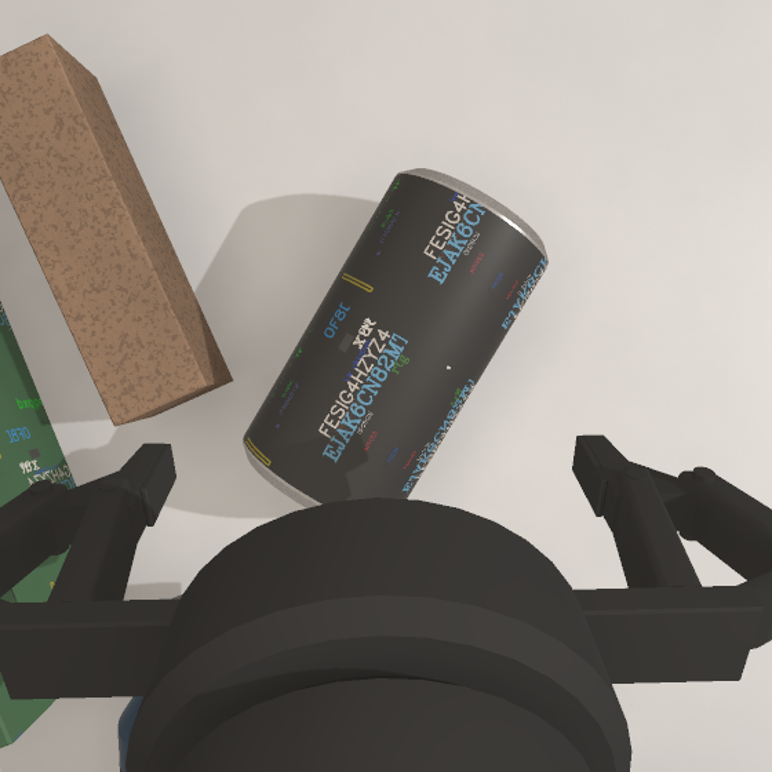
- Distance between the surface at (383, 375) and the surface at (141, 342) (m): 0.096
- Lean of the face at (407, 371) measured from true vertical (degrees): 77
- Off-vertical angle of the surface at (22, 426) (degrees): 0
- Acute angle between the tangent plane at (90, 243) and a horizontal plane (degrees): 0
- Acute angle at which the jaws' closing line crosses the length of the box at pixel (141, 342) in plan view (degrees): 67
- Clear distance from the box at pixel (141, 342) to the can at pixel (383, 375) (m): 0.021
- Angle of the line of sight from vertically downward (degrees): 3
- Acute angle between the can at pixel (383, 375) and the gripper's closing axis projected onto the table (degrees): 58
